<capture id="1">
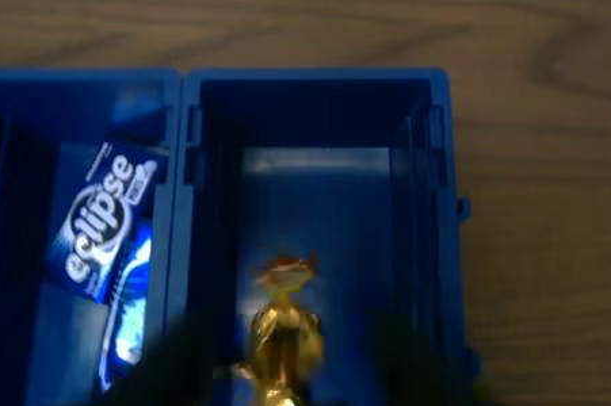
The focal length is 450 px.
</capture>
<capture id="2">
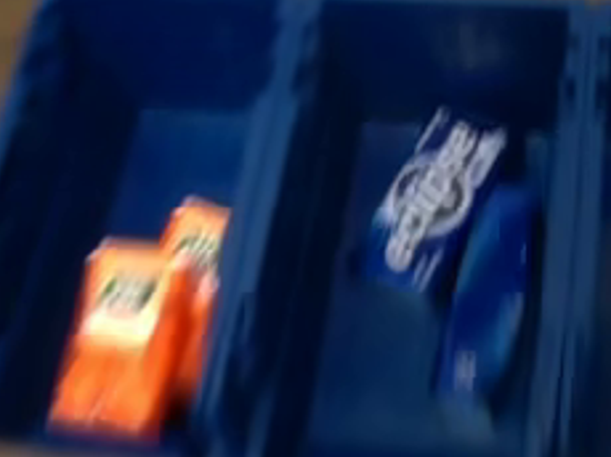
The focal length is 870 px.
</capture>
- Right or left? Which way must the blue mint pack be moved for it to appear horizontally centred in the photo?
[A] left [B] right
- A
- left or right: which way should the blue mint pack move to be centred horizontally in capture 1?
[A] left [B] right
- B
